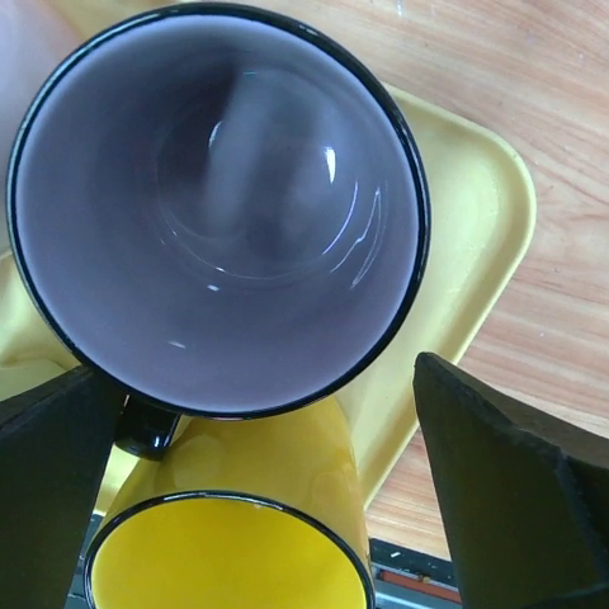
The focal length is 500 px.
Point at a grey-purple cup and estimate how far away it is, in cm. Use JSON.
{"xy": [220, 202], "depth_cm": 17.4}
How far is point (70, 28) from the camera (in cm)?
15.9
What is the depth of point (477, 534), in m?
0.10
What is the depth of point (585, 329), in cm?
20.3
